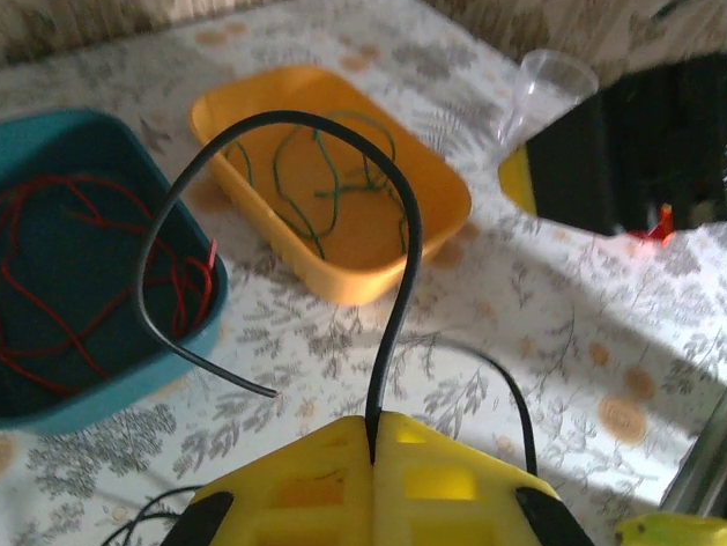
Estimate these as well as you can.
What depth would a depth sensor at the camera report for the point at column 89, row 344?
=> 0.320 m
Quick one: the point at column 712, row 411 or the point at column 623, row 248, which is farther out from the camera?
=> The point at column 623, row 248
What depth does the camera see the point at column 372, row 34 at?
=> 0.628 m
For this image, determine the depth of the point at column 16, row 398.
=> 0.288 m
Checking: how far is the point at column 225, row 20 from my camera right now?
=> 0.589 m
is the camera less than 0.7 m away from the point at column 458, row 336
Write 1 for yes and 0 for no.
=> 1
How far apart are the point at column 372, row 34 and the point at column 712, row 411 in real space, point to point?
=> 0.588 m
